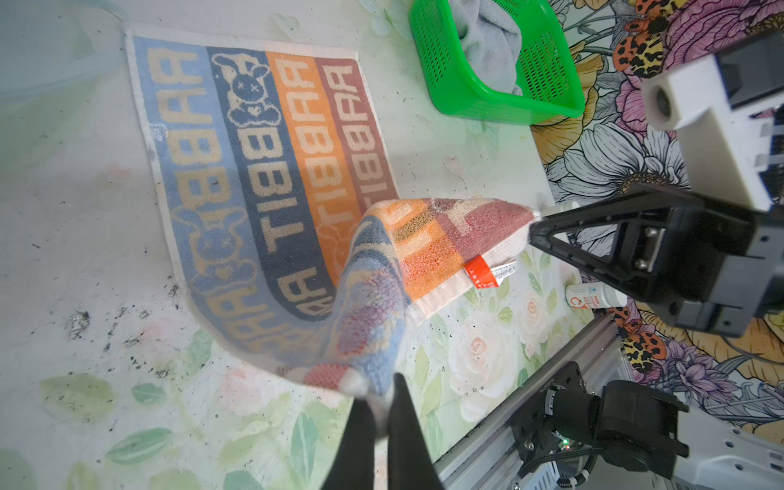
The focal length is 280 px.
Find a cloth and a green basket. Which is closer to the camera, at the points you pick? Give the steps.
Cloth: at (308, 284), depth ≈ 29.1 cm
Green basket: at (548, 82), depth ≈ 59.2 cm
Depths: 29.1 < 59.2
Closer to the camera: cloth
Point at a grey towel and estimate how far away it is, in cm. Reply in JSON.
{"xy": [488, 17], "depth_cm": 44.2}
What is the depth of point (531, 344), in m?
0.454
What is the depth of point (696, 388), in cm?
53.0
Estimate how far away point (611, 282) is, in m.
0.191
